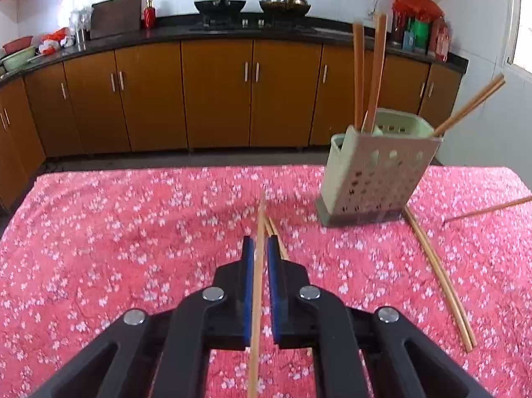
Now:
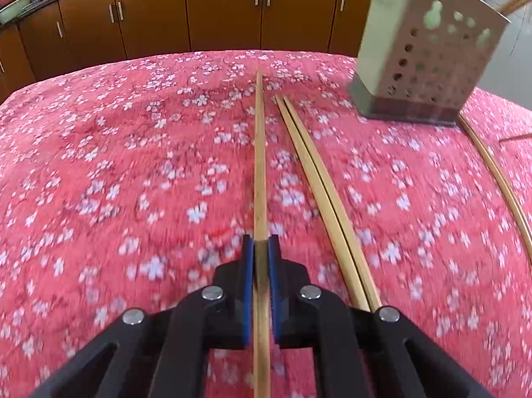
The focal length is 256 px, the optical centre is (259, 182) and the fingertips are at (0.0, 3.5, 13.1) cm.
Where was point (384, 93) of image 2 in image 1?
[338, 212]
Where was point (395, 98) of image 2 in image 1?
[347, 213]
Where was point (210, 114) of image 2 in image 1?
[221, 233]
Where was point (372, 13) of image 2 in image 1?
[330, 157]
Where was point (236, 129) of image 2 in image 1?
[239, 246]
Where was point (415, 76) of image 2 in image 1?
[361, 197]
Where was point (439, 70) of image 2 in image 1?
[379, 190]
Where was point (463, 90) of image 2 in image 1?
[402, 195]
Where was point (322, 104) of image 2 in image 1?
[296, 221]
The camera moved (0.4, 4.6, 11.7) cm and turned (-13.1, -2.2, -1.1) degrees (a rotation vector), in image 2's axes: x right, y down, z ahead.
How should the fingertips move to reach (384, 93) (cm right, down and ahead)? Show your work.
Same point in image 1: (338, 212)
Lens distortion: too large to triangulate
Estimated depth ≈ 19.3 cm
Right of the camera ≈ 10.8 cm
Down from the camera ≈ -7.7 cm
From the fingertips = (right, down, depth) − fingertips = (10.8, -7.7, 19.3) − (0.0, 3.5, 13.1) = (10.8, -11.2, 6.2) cm
Between the fingers? no
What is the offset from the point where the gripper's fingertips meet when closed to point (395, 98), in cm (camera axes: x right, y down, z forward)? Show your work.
Same point in image 1: (347, 213)
Lens distortion: too large to triangulate
Estimated depth ≈ 19.7 cm
Right of the camera ≈ 12.2 cm
Down from the camera ≈ -7.5 cm
From the fingertips = (right, down, depth) − fingertips = (12.2, -7.5, 19.7) − (0.0, 3.5, 13.1) = (12.2, -11.0, 6.6) cm
Between the fingers? no
